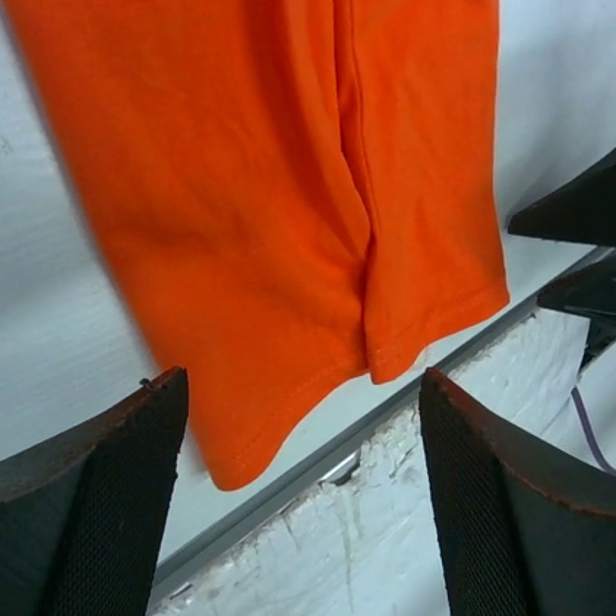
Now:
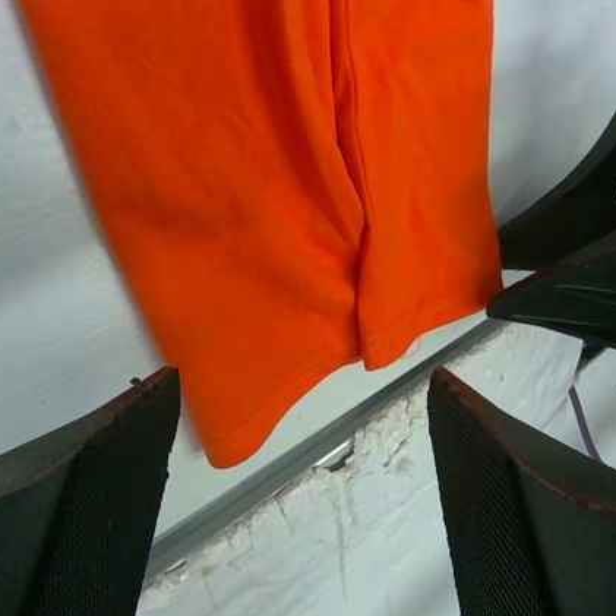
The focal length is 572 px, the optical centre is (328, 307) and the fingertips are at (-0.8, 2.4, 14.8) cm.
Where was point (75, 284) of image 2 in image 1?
[72, 308]
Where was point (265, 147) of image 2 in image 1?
[268, 159]
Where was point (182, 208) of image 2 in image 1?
[183, 225]
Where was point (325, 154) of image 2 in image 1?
[330, 165]
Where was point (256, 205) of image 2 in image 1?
[260, 219]
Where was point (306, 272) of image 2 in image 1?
[311, 286]
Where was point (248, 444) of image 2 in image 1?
[254, 464]
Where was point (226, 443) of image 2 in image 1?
[232, 464]
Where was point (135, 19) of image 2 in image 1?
[131, 30]
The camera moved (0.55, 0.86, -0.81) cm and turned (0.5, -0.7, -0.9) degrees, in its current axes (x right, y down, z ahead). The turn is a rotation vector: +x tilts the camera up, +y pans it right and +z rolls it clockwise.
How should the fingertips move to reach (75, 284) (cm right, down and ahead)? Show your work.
In image 1: (72, 308)
Lens distortion: small
With the camera's turn undone = (72, 308) rotated by (-0.5, 0.7, 0.9) degrees = (80, 309)
Shift in y = 309 - 284 = 25 px
Pixels from centre = 309 - 307 = 2 px
Depth = (focal length · move down - pixels from centre · move ahead) / shift = (572 · 0.86 - 2 · (-0.81)) / 25 = (491.92 - (-1.62)) / 25 = 493.54 / 25 = 19.7 cm
Right of the camera = (x - centre x) · depth / focal length = (75 - 328) · 19.7 / 572 = -8.7 cm
Down from the camera = (y - centre y) · depth / focal length = (284 - 307) · 19.7 / 572 = -0.8 cm
From the fingertips = (right, down, depth) - fingertips = (-8.7, -0.8, 19.7) - (-0.8, 2.4, 14.8) = (-7.9, -3.2, 4.9) cm
Would closing now pinch that exact spot? no
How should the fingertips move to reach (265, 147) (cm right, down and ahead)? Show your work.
In image 1: (268, 159)
Lens distortion: small
With the camera's turn undone = (268, 159) rotated by (-0.5, 0.7, 0.9) degrees = (277, 164)
Shift in y = 164 - 147 = 17 px
Pixels from centre = 164 - 307 = -143 px
Depth = (focal length · move down - pixels from centre · move ahead) / shift = (572 · 0.86 - (-143) · (-0.81)) / 17 = (491.92 - 115.83) / 17 = 376.09 / 17 = 22.1 cm
Right of the camera = (x - centre x) · depth / focal length = (265 - 328) · 22.1 / 572 = -2.4 cm
Down from the camera = (y - centre y) · depth / focal length = (147 - 307) · 22.1 / 572 = -6.2 cm
From the fingertips = (right, down, depth) - fingertips = (-2.4, -6.2, 22.1) - (-0.8, 2.4, 14.8) = (-1.6, -8.6, 7.3) cm
Would closing now pinch that exact spot? no
